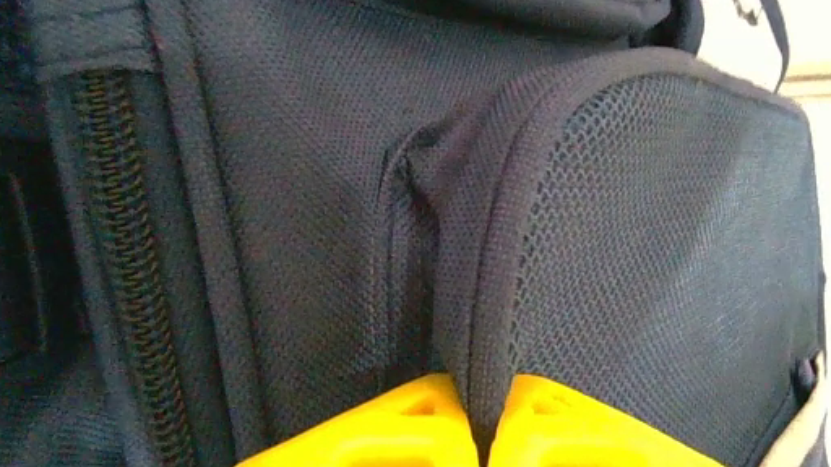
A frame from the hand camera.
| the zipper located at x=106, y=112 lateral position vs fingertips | 5.0 centimetres to the left |
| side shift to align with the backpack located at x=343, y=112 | 2.4 centimetres to the left |
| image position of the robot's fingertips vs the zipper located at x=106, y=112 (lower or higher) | lower |
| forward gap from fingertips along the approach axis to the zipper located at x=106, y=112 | 1.0 centimetres |
